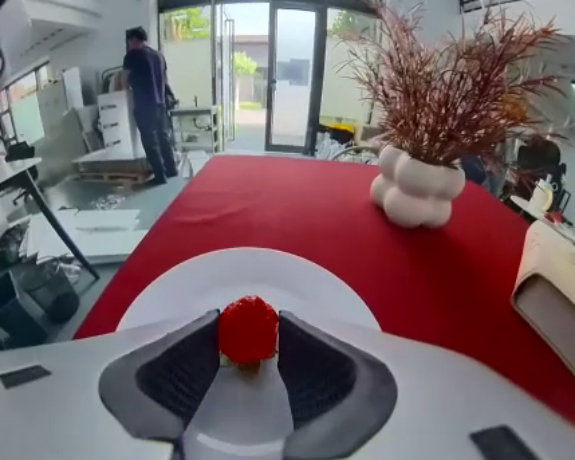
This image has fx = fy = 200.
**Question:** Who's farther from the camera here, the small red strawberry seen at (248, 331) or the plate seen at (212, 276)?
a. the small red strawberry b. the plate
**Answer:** b

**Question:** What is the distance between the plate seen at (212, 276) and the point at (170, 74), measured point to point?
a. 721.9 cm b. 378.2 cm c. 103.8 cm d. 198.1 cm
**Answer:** b

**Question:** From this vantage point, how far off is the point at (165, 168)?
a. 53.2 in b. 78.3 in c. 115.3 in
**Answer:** b

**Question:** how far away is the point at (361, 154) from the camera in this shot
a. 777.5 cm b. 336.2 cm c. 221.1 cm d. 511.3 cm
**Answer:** c

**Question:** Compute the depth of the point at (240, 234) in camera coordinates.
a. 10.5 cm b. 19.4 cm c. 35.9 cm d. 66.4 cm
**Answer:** b

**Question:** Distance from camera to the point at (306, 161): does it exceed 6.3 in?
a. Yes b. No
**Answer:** a

